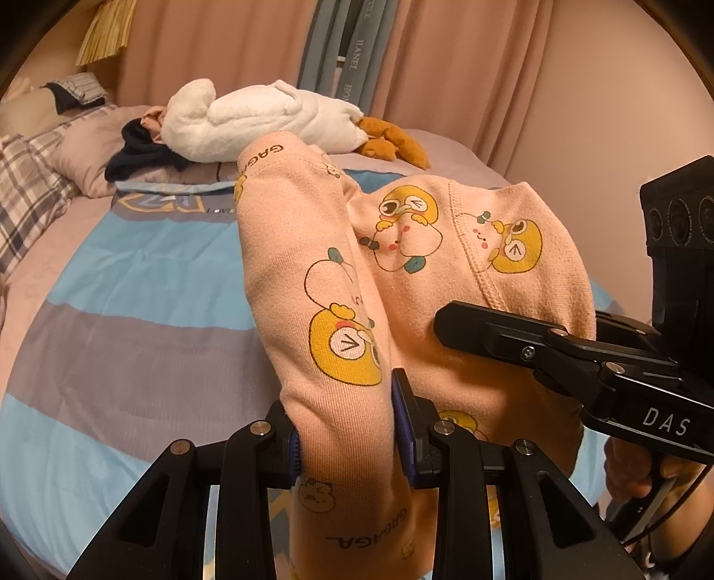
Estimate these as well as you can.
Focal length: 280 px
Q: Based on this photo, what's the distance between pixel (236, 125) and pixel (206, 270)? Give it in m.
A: 0.337
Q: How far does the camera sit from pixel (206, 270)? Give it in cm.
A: 31.4
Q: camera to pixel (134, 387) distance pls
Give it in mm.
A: 184
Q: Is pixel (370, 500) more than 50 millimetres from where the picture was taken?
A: yes
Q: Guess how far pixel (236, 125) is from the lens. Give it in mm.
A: 424
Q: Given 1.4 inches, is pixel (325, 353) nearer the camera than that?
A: no
